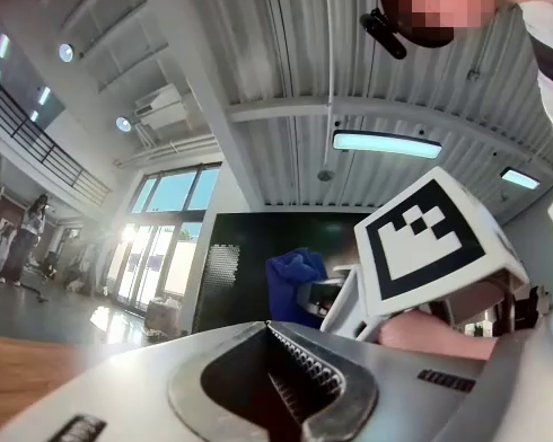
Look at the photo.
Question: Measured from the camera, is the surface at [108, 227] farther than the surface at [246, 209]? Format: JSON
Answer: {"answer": true}

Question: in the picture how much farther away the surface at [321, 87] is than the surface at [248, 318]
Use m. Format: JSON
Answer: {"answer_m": 1.22}

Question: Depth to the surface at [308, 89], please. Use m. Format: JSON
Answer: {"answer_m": 1.49}

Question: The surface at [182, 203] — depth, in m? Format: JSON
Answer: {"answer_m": 4.39}

